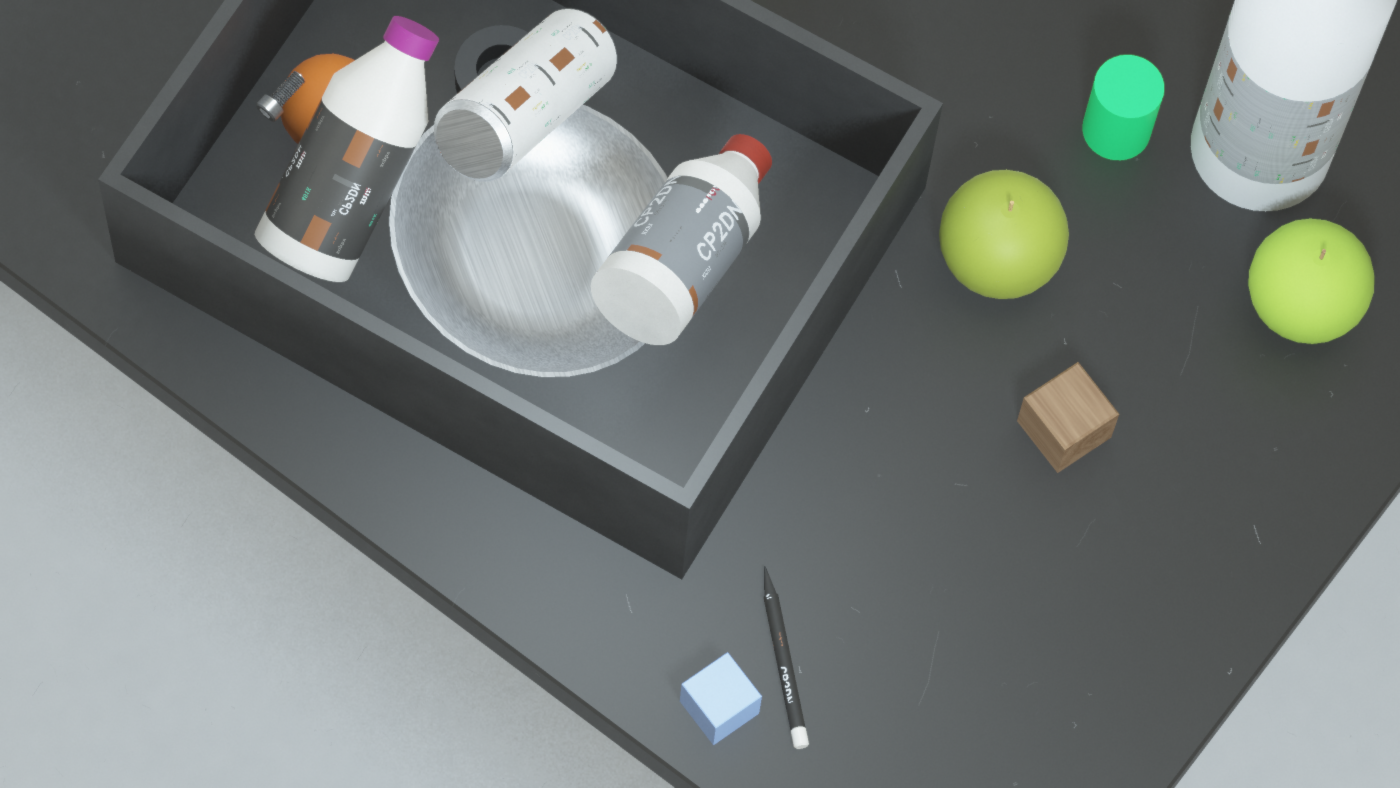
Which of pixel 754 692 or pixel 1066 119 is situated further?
pixel 1066 119

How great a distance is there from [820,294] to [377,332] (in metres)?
0.258

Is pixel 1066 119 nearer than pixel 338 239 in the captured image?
No

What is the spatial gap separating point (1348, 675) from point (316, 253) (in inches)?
45.01

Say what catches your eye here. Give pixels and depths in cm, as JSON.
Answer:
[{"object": "can", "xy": [525, 95], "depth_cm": 255.0}, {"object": "block", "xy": [1067, 417], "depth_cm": 261.1}]

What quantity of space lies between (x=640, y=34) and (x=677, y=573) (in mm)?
351

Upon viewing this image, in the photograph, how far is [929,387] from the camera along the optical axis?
8.725 ft

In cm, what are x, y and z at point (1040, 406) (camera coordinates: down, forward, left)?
(0.7, 261.3, -20.3)

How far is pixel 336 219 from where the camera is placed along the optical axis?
256.1cm

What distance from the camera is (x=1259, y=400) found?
8.743ft

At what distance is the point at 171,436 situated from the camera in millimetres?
3431

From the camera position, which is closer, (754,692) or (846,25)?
(754,692)

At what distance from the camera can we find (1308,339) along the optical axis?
2.646 m

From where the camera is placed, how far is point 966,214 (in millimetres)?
2632

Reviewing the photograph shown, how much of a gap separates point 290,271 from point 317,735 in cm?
87.0

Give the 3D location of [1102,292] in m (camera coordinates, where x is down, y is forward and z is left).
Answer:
(-0.062, 2.688, -0.247)

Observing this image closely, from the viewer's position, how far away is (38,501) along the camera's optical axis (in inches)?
134.11

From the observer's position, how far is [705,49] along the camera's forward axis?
2.687m
